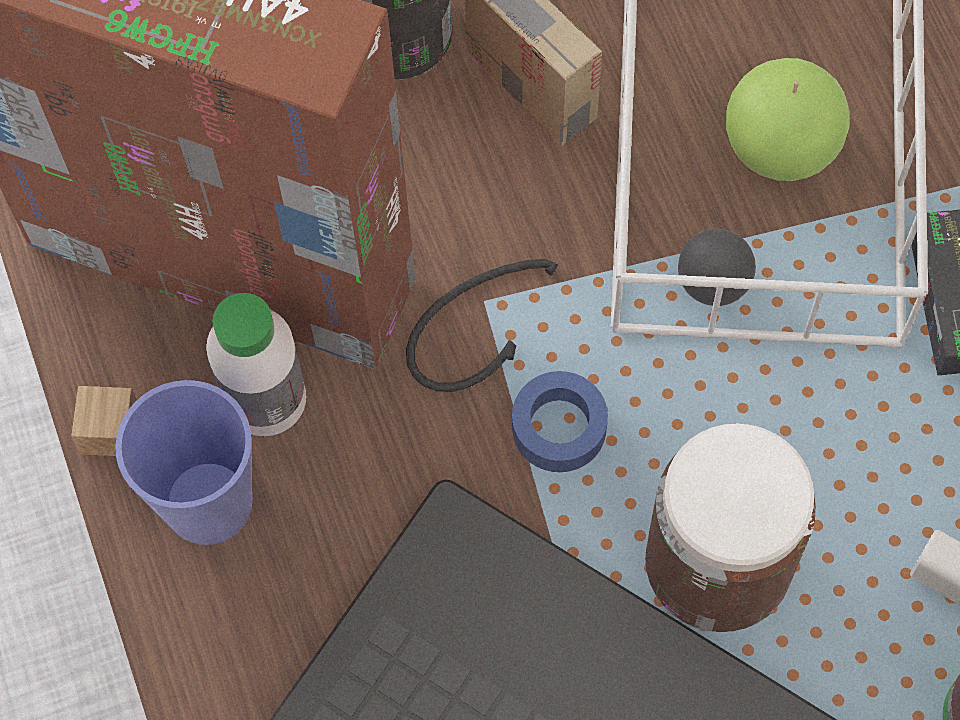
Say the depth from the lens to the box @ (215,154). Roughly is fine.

Roughly 39 inches from the viewpoint.

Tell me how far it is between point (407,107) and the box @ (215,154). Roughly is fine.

Around 10 inches.

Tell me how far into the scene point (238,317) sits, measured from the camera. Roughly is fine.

Roughly 42 inches from the viewpoint.

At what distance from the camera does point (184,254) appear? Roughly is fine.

About 45 inches from the camera.

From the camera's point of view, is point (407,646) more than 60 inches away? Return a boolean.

False

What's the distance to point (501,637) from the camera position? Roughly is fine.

Its depth is about 44 inches.

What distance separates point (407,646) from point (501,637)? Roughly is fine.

Straight line: 2 inches.

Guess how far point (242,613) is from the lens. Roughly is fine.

Maybe 45 inches.

